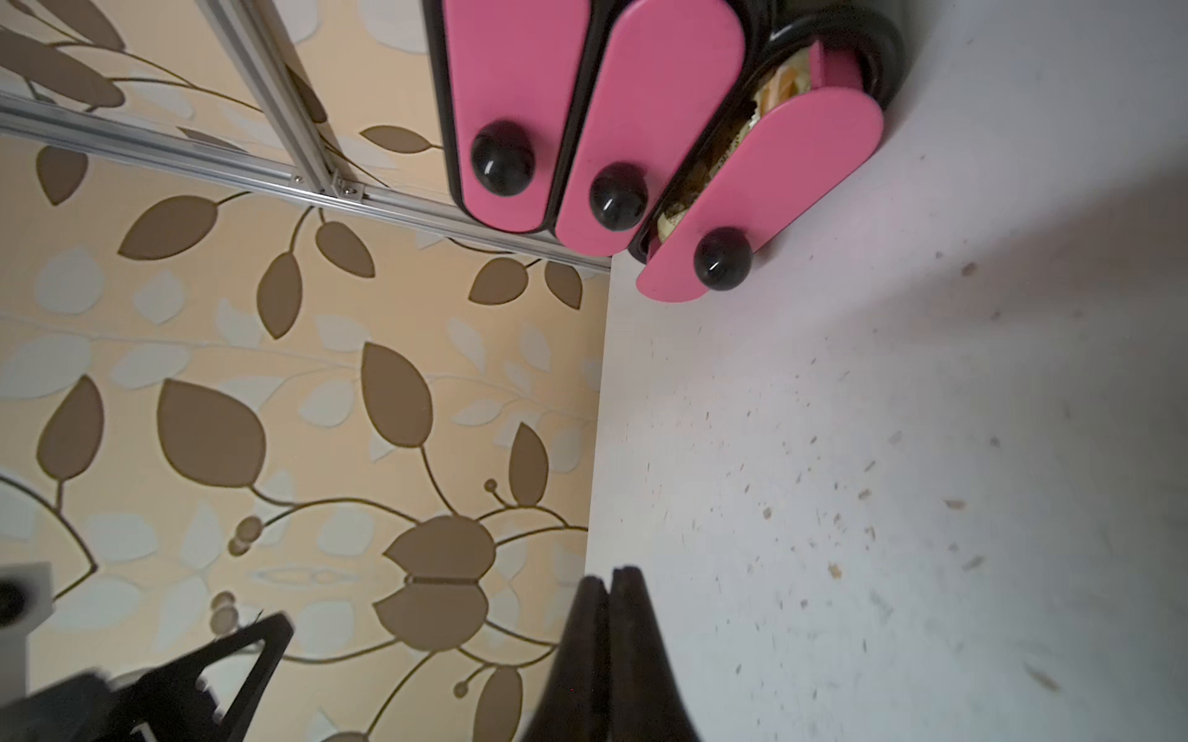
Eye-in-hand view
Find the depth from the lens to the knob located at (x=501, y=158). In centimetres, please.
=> 17.3 cm
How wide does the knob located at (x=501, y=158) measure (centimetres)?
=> 2.6 cm
